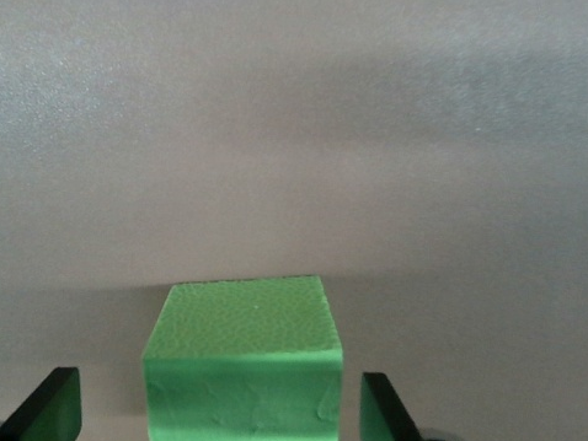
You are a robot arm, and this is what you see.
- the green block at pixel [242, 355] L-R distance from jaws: 8 millimeters right
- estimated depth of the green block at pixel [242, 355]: 143 millimeters
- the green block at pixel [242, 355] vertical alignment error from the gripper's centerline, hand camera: 22 millimeters up
